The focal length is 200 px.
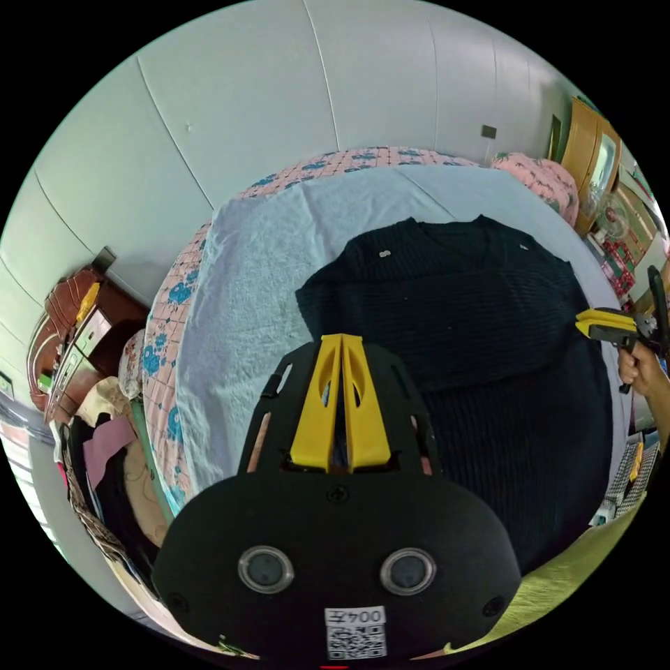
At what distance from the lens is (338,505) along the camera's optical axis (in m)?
0.043

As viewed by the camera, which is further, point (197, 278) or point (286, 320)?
point (197, 278)

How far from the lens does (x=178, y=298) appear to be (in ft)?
1.158

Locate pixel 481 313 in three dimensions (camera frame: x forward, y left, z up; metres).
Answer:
(0.222, -0.195, 0.036)

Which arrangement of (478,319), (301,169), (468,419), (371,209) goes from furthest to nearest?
(301,169) > (371,209) > (478,319) > (468,419)

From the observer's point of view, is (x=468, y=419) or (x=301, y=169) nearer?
(x=468, y=419)

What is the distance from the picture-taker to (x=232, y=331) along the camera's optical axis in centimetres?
28.5

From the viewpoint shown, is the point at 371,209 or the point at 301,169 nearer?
the point at 371,209

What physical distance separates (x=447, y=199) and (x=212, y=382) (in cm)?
60.7

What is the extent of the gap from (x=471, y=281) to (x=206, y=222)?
0.720 m

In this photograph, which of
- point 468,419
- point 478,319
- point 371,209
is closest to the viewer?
point 468,419

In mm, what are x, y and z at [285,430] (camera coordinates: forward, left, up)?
(68, 19, -34)

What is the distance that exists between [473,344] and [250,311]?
32.2cm

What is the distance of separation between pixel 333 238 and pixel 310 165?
1.654ft

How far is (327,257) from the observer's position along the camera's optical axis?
316 mm

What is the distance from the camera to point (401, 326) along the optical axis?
231mm

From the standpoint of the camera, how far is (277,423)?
0.070 m

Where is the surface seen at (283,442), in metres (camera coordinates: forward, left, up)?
(0.064, 0.020, -0.037)

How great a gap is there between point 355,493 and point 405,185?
59.1cm

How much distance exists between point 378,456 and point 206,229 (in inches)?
26.71

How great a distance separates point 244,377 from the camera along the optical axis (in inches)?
9.77

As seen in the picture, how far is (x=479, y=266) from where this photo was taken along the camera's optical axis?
267 mm

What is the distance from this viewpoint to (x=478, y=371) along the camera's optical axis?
0.195m
